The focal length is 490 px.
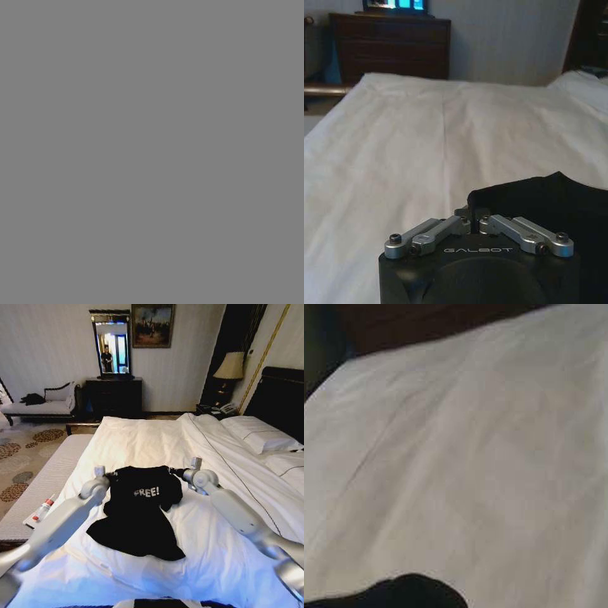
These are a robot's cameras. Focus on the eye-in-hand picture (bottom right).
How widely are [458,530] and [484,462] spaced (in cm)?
14.0

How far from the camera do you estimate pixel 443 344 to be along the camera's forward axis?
4.223 ft

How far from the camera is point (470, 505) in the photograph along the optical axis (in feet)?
1.91

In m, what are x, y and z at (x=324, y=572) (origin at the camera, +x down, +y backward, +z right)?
(0.138, -0.557, -0.155)

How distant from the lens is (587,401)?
2.348 ft

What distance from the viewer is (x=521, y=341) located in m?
1.06

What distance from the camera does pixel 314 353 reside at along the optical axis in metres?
2.90

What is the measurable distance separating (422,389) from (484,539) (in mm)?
560

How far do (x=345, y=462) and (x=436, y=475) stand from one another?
20.5 centimetres

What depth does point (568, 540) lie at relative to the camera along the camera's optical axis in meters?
0.47

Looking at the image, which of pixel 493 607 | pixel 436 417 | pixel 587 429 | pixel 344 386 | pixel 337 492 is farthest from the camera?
pixel 344 386

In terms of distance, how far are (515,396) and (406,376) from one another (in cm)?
39.8

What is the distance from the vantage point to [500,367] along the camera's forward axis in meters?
0.95

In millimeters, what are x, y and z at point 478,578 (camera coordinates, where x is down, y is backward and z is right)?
(119, -462, 22)

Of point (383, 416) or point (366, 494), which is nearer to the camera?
point (366, 494)

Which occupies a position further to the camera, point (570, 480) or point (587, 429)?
point (587, 429)

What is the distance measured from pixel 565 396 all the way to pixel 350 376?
0.75m

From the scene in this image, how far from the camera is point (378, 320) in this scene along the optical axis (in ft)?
9.27

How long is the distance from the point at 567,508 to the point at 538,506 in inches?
1.39

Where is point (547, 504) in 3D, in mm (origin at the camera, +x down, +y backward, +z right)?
(53, -527, 99)

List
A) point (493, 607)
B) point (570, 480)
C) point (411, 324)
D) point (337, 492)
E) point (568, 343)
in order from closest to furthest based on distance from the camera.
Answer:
point (493, 607), point (570, 480), point (337, 492), point (568, 343), point (411, 324)

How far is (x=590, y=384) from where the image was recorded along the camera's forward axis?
0.77 m

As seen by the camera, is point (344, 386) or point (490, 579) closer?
point (490, 579)
